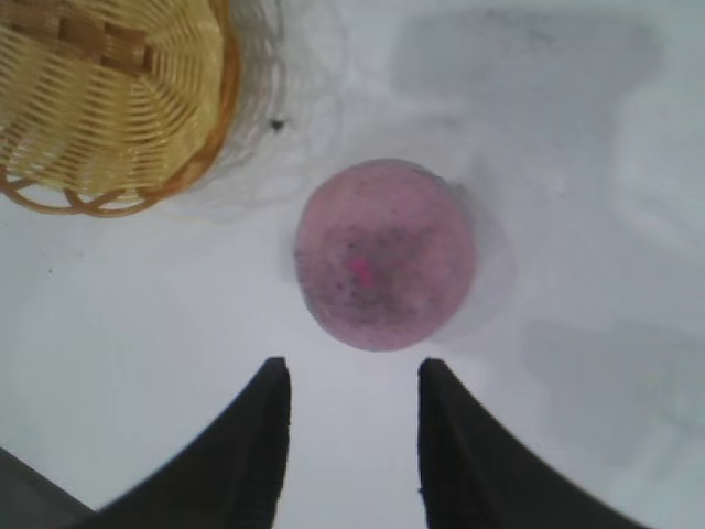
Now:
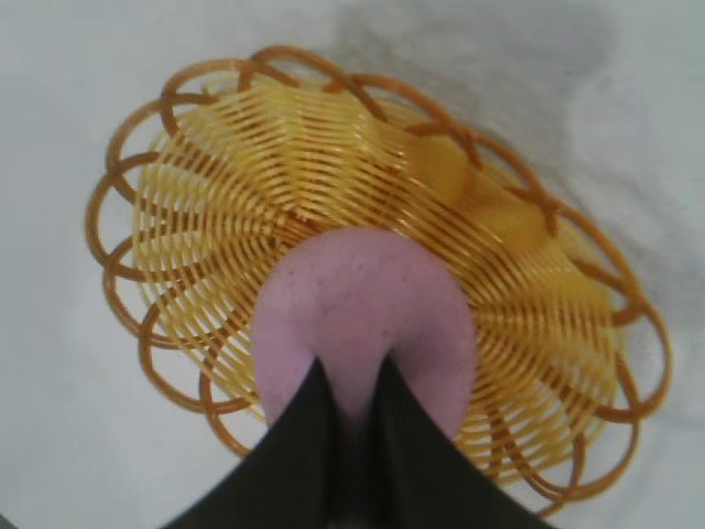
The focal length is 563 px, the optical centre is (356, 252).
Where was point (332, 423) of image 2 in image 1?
on the gripper
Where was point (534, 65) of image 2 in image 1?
out of view
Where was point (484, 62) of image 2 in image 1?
out of view
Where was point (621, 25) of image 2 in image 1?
out of view
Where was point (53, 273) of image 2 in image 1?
out of view
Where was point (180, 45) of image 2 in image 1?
out of view
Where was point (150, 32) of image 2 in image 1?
out of view
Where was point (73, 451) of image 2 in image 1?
out of view
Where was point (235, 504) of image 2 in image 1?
on the gripper
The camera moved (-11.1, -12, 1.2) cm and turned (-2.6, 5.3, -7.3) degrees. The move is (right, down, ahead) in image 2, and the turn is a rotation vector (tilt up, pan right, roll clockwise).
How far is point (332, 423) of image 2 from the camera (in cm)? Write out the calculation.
In image 1: it moves with the camera, so can't triangulate
Depth by eye ≈ 9.6 cm
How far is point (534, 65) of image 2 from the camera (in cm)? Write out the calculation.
In image 1: out of view, so can't triangulate
Depth by eye ≈ 20.0 cm
